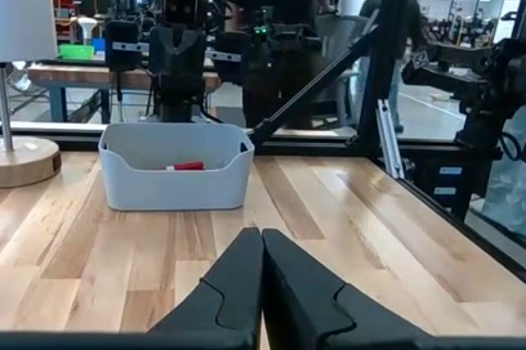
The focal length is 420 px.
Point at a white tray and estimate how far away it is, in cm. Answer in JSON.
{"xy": [143, 148], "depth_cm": 63.8}
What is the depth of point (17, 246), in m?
0.439
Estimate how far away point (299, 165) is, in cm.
72.2
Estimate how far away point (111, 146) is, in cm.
62.5
